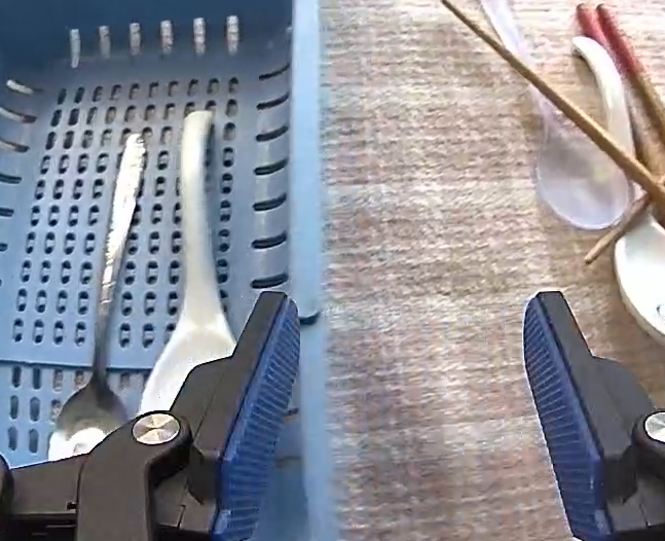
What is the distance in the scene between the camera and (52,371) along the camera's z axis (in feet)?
0.813

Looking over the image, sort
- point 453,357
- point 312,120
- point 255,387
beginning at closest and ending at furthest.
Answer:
point 255,387, point 312,120, point 453,357

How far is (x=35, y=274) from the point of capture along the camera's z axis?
262mm

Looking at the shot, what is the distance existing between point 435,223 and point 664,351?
0.106 metres

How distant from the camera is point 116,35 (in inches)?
11.91

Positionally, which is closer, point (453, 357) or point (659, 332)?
point (659, 332)

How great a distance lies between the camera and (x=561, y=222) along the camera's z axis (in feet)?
0.809

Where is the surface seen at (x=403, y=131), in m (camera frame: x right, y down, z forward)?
(0.030, -0.058, 0.260)

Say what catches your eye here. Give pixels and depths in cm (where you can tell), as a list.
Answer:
- white ceramic spoon (195, 241): 25.9 cm
- metal spoon (111, 272): 26.1 cm
- clear plastic spoon (562, 169)

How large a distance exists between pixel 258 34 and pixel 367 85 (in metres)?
0.072

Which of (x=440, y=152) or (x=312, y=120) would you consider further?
(x=440, y=152)

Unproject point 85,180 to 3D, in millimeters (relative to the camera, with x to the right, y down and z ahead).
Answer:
(-116, -38, 279)

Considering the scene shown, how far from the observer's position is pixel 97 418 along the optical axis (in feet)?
0.773

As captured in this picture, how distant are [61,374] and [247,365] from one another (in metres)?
0.181

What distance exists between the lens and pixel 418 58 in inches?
10.81

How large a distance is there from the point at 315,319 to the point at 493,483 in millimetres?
91

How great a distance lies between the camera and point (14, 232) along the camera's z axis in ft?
0.884

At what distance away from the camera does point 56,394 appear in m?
0.244
